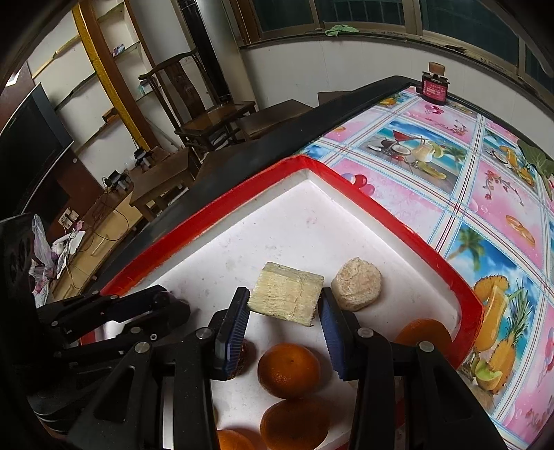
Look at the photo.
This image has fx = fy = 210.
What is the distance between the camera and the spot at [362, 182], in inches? It's 7.7 inches away.
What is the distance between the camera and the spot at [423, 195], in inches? Roughly 6.8 inches.
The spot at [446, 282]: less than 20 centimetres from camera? Yes
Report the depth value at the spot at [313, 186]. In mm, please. I'd estimate 201 millimetres.
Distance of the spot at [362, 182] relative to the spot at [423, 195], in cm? Around 6.5 centimetres.
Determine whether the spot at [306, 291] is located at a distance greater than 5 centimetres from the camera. Yes
